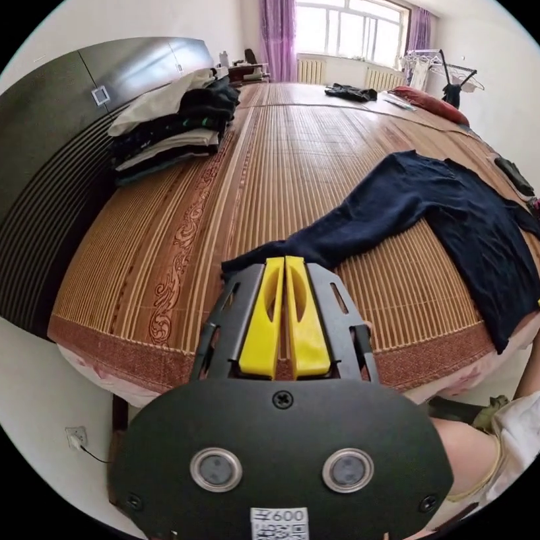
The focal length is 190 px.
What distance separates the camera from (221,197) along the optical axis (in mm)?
424

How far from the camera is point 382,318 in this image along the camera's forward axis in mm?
265

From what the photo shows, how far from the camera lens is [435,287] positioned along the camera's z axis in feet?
0.903

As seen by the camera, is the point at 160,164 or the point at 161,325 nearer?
the point at 161,325

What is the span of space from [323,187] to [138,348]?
526mm

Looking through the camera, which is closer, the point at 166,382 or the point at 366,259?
the point at 166,382

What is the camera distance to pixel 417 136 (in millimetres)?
592

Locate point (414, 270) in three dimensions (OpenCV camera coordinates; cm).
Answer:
(28.4, 0.5, 29.8)

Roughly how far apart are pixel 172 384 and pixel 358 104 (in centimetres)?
151.9

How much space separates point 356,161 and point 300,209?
30.2 centimetres

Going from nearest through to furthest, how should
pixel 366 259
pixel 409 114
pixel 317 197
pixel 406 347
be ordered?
pixel 406 347 < pixel 366 259 < pixel 317 197 < pixel 409 114

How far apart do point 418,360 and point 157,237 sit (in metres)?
0.573

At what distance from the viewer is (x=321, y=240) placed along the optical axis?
33.8 centimetres

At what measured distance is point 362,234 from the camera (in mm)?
340

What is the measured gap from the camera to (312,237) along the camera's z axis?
13.54 inches

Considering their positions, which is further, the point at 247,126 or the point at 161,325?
the point at 247,126

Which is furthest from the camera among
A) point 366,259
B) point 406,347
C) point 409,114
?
point 409,114

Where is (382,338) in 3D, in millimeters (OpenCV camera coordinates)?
(175, 110, 250)

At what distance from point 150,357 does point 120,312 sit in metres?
0.125

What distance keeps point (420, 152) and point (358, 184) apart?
0.483 metres

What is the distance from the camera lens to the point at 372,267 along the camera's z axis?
1.021ft

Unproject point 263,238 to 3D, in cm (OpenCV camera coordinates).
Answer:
(-1.4, -6.1, 35.4)

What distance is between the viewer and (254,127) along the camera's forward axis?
0.624 metres
